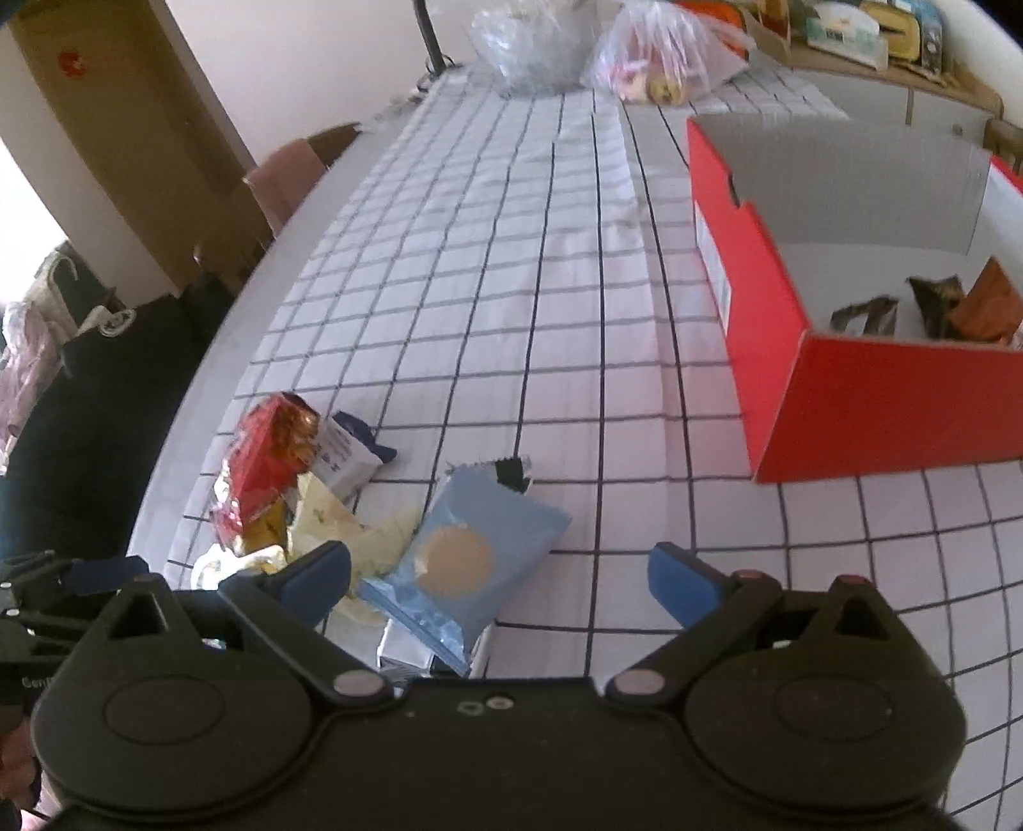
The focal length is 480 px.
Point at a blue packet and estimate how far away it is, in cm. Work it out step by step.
Location: (484, 535)
Opposite edges: (419, 531), (513, 594)
Apparent span = √((513 - 419)² + (594 - 531)²) = 113 px
Actual span ≈ 4.9 cm
Distance from the camera = focal length × actual span / apparent span = 480 × 4.9 / 113 = 20.8 cm
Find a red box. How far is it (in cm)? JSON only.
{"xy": [815, 215], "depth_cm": 27.0}
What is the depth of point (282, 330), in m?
0.403
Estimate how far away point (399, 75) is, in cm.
86.7
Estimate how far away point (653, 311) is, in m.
0.292
